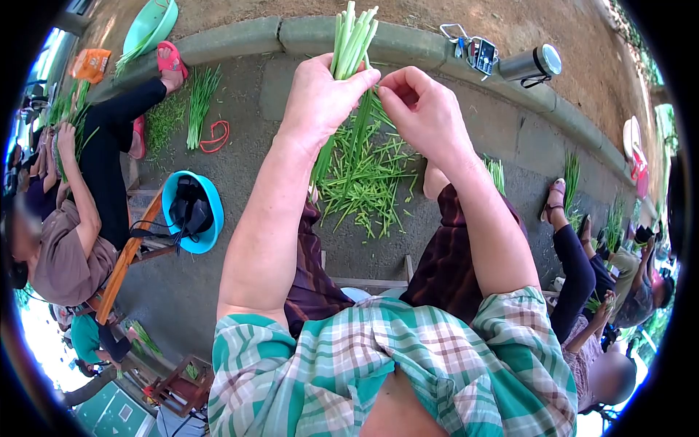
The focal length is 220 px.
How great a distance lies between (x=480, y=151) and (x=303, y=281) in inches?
29.91

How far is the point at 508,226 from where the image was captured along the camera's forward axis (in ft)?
0.69

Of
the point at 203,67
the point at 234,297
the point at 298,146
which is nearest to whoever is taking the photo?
the point at 298,146

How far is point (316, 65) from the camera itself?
18.8 centimetres

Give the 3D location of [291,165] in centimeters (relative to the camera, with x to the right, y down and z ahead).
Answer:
(-4.9, -3.9, 19.7)

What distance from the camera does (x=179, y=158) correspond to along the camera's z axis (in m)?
0.76

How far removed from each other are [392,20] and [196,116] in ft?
2.60

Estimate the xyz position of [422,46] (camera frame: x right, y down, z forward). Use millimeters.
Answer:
(228, -477, 507)

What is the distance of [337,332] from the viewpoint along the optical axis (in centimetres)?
24.6

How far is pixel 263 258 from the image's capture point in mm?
220

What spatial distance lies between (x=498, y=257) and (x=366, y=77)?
0.850 feet

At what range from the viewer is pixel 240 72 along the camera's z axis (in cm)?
65.7

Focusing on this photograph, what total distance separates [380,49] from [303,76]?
1.663 feet

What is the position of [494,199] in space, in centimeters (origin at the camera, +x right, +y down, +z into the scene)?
(16.2, -0.9, 20.5)

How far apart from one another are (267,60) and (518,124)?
1.01m

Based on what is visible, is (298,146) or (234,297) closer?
(298,146)

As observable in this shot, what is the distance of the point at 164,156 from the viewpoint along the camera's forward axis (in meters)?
0.76

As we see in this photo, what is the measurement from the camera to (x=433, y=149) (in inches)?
8.13

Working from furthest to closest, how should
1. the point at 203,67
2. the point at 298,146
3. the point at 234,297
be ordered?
1. the point at 203,67
2. the point at 234,297
3. the point at 298,146

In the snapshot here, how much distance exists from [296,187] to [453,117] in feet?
0.58

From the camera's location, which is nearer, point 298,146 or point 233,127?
point 298,146

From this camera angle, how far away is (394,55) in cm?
55.6

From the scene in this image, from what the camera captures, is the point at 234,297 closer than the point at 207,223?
Yes
